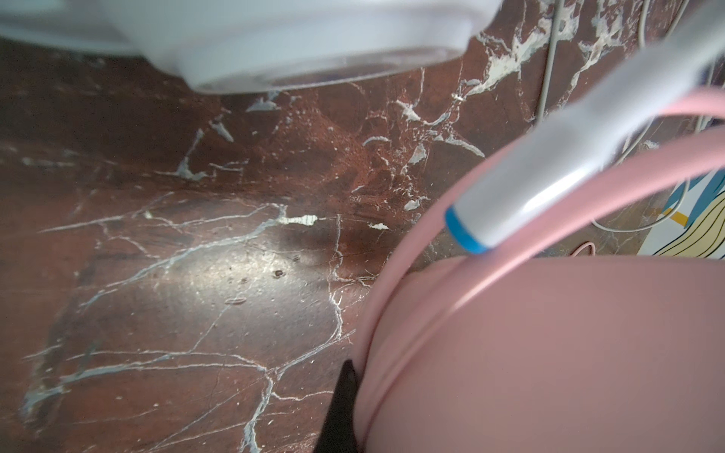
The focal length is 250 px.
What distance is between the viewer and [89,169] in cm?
9.4

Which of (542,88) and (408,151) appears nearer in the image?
(408,151)

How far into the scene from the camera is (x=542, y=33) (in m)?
0.174

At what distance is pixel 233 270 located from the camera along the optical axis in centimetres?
13.4

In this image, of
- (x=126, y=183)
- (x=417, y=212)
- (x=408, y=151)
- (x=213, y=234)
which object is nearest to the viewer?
(x=126, y=183)

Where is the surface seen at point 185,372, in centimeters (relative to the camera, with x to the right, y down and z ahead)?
(-9.9, 7.7, 14.2)

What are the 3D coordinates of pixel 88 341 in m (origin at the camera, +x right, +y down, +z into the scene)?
(-0.123, 0.049, 0.114)

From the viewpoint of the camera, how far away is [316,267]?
0.518ft

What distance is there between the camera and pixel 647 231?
48.5cm

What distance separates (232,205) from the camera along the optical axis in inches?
4.80

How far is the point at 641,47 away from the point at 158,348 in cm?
43.2

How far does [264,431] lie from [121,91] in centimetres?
21.4

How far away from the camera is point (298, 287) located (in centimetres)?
15.7

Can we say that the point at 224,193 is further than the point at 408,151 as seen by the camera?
No

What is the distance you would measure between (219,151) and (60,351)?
107 mm

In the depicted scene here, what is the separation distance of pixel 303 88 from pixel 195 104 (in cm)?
4.5

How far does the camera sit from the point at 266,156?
12.1 centimetres
